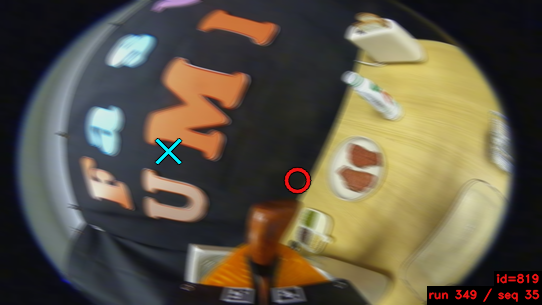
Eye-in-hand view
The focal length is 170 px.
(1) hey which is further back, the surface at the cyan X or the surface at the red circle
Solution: The more distant is the surface at the red circle.
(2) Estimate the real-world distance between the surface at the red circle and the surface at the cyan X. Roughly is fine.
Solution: They're about 564 mm apart.
